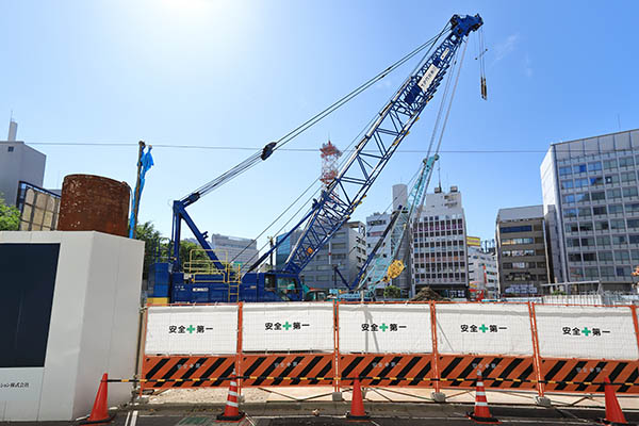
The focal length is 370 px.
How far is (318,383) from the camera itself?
832cm

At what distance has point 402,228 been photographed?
67875mm

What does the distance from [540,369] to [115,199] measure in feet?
34.0

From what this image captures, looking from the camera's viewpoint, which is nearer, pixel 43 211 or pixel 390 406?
pixel 390 406

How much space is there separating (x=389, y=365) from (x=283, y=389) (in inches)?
113

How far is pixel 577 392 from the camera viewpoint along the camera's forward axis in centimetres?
802

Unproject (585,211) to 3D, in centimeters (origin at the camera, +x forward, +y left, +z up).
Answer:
(6775, -4921, 30)

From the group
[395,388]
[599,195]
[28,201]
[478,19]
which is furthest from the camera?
[599,195]

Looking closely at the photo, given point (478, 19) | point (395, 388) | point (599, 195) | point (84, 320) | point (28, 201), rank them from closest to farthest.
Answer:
point (84, 320) < point (395, 388) < point (478, 19) < point (28, 201) < point (599, 195)

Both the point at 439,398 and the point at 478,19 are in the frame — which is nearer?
the point at 439,398

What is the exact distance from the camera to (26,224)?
1487 inches

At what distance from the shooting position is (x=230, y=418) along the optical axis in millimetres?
7078

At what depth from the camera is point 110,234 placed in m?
7.99

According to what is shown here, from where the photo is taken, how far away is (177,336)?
8.41 metres

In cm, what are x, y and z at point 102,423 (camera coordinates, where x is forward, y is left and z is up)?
(681, 404, -392)

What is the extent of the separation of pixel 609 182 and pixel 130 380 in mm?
82047

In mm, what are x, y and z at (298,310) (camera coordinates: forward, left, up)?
(8656, 491, -2306)

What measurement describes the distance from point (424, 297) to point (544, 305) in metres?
28.0

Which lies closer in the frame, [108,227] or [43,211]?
[108,227]

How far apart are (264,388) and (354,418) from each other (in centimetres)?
309

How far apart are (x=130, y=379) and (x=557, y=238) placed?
280ft

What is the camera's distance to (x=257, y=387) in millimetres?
8883

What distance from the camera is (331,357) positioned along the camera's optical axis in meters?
8.35
